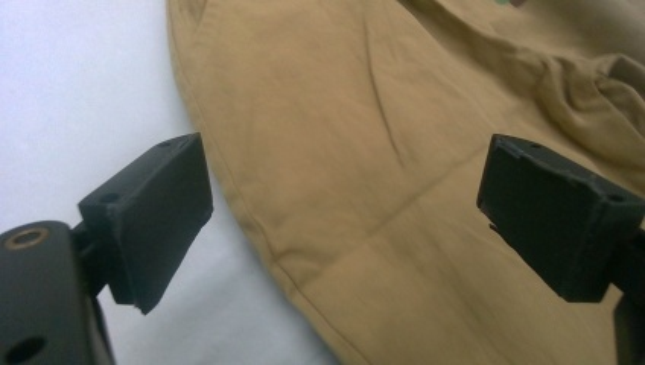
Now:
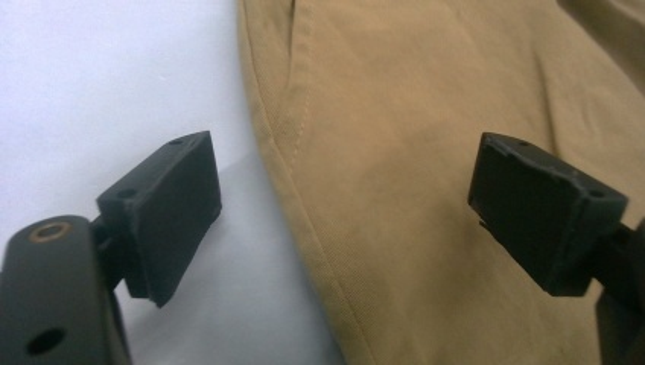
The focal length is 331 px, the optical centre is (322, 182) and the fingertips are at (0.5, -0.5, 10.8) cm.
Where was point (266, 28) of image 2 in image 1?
[181, 11]
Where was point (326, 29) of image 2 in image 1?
[228, 15]
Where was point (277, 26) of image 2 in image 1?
[191, 12]
